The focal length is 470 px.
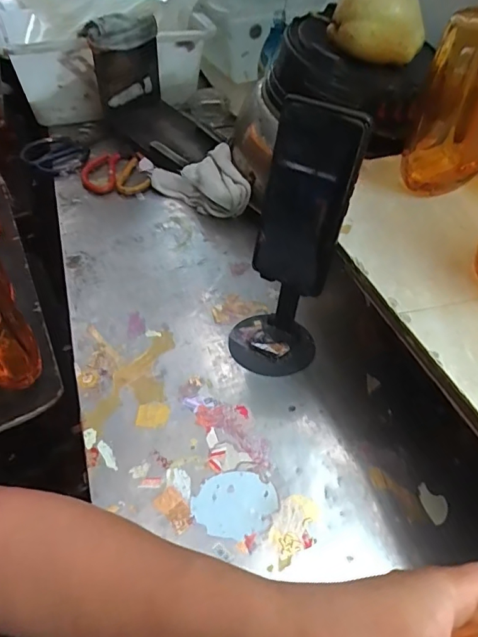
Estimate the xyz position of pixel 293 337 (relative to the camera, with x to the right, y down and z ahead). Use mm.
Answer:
(59, 20, 510)

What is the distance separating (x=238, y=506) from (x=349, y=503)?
93 mm

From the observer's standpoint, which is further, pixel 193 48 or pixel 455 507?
pixel 193 48

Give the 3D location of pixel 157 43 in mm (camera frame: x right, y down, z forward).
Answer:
(-129, -438, 742)

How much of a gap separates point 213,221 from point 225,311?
18.3 centimetres

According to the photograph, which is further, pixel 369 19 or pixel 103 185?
pixel 103 185

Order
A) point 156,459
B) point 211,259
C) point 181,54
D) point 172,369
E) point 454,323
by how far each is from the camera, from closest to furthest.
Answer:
point 454,323 < point 156,459 < point 172,369 < point 211,259 < point 181,54

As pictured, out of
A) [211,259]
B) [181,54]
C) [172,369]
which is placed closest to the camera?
[172,369]

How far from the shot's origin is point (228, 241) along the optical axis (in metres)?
0.647

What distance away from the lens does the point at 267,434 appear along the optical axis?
433 millimetres

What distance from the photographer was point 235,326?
0.531m

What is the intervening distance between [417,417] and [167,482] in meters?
0.241

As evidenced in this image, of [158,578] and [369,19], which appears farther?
[369,19]

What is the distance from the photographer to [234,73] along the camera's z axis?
0.949 meters

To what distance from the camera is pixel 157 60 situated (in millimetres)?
751

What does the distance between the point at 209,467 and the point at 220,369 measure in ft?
0.348

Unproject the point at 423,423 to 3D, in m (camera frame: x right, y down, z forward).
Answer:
(0.174, 0.099, 0.446)

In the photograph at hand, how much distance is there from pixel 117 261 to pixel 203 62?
486 mm

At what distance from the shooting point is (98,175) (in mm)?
710

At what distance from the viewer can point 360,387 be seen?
0.473 meters

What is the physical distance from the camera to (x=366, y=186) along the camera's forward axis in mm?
497

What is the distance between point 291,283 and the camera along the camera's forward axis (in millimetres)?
461

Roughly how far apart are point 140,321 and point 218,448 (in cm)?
18.4
